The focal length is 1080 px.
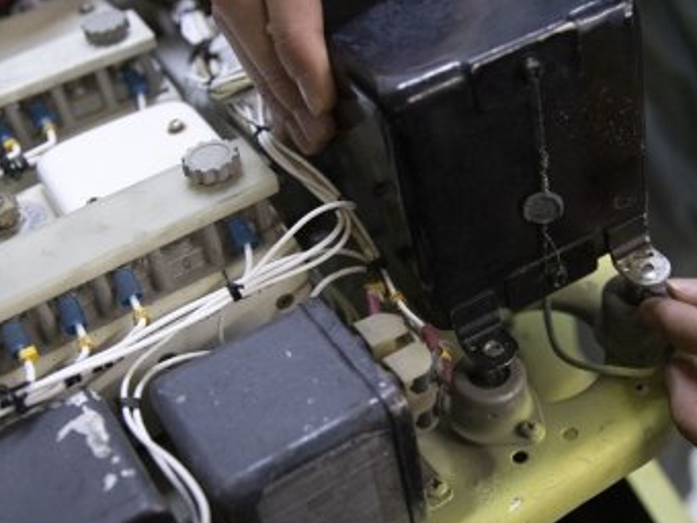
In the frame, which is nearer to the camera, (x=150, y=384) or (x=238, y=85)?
(x=150, y=384)

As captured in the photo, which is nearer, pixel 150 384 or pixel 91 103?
pixel 150 384

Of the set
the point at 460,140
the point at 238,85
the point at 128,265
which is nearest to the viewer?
the point at 460,140

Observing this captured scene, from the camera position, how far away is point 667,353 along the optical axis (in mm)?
698

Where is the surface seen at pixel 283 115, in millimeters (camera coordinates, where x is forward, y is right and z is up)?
(722, -41, 96)

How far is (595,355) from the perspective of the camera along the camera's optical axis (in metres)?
0.75

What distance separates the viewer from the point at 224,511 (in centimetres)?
54

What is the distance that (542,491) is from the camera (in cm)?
66

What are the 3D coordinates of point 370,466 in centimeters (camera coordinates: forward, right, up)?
(57, 1, -11)

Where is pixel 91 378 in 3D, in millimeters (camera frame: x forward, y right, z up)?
(672, -153, -70)

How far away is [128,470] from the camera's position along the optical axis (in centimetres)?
55

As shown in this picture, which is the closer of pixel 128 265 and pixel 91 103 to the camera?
pixel 128 265

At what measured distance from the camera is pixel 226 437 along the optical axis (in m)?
0.55

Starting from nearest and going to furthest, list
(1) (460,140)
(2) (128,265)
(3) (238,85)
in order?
(1) (460,140), (2) (128,265), (3) (238,85)

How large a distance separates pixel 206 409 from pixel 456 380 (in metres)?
0.17

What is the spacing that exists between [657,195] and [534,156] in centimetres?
62

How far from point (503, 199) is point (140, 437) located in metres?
0.24

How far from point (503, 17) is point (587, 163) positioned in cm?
10

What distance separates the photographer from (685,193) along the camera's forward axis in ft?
3.70

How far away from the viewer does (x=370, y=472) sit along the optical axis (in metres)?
0.57

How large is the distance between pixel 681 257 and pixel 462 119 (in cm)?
69

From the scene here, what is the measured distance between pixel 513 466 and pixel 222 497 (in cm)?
21

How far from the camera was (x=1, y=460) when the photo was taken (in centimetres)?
57
